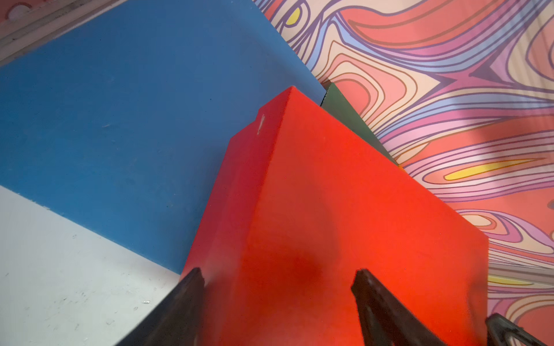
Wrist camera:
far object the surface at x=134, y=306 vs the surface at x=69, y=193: The surface at x=134, y=306
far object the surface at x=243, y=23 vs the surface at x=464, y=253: The surface at x=243, y=23
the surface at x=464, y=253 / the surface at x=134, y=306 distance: 391 millimetres
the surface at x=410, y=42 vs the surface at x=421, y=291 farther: The surface at x=410, y=42
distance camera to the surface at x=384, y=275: 129 millimetres
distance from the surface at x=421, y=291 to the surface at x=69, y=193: 285 millimetres
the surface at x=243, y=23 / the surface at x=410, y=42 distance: 256 millimetres
